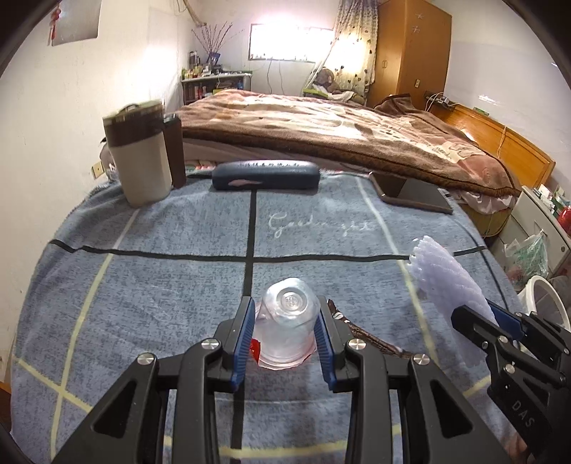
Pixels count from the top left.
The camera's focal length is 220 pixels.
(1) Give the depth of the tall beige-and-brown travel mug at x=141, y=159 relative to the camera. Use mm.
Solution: I'd estimate 205 mm.
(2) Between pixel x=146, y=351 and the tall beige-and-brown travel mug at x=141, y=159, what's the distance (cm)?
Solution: Straight line: 20.7 cm.
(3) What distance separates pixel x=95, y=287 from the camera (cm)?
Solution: 15.3 cm from the camera.
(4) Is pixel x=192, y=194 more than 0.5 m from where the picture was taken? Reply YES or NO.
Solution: NO
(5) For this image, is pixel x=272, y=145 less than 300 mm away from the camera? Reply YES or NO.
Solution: NO
